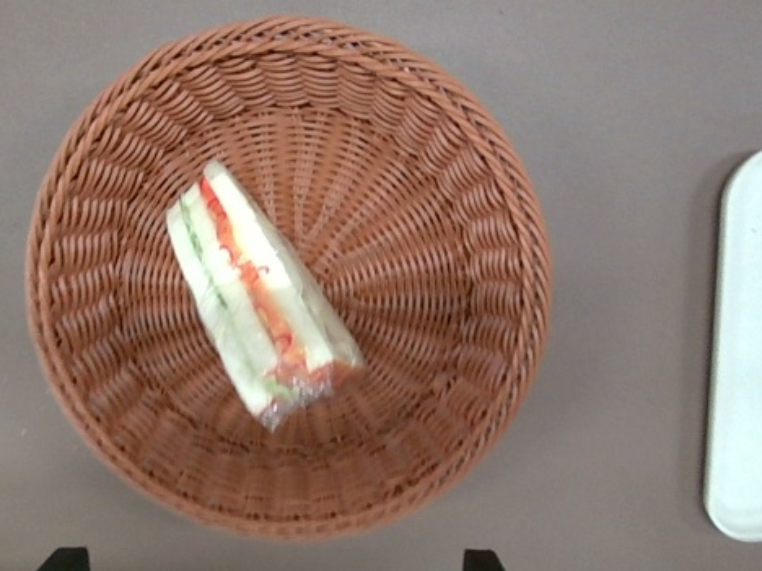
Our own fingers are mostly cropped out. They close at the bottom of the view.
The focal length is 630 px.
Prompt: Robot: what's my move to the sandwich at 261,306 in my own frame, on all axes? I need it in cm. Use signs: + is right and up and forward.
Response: -1.9, 5.2, 14.9

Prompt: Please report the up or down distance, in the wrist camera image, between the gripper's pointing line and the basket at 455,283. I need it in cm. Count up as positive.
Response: 5.8

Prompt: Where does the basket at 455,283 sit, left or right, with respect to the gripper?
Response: right

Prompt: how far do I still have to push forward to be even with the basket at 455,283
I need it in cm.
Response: 23.9

